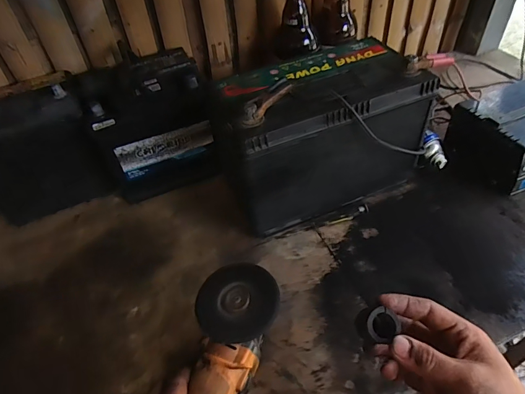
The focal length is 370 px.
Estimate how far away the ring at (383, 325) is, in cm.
30.9
